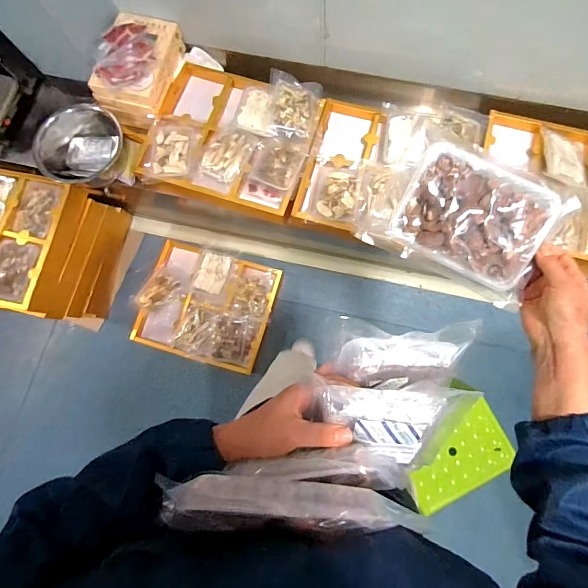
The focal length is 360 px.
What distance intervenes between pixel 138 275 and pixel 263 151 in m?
0.725

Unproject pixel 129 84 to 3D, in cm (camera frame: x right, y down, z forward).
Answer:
(-42.6, -54.8, 95.2)

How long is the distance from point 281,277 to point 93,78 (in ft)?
2.553

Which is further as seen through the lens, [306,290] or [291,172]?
[306,290]

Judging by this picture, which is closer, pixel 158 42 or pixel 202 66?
pixel 158 42

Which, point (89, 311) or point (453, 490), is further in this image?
point (89, 311)

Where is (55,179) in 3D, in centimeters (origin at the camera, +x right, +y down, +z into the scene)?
(-65.1, -31.8, 103.5)

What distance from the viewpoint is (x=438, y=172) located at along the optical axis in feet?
1.342

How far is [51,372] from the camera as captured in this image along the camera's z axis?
4.502 ft

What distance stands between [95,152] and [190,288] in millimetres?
493

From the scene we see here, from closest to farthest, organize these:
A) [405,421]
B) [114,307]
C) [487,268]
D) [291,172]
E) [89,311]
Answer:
[405,421], [487,268], [291,172], [89,311], [114,307]

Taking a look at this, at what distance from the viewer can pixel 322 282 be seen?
54.42 inches

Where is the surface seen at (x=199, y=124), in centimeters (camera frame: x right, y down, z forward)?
(-26.2, -47.8, 101.7)

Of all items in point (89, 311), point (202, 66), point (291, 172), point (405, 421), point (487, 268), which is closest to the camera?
point (405, 421)

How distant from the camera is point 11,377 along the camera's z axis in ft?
4.334

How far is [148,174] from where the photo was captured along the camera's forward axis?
99.0 cm

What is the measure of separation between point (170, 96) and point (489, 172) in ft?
3.153

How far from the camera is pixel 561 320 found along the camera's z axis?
36.8 cm

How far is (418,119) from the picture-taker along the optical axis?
3.137ft

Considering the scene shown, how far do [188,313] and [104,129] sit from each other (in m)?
0.616

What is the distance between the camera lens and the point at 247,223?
4.461ft

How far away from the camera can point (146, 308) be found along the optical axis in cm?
127.9

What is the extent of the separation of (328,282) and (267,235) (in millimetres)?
289
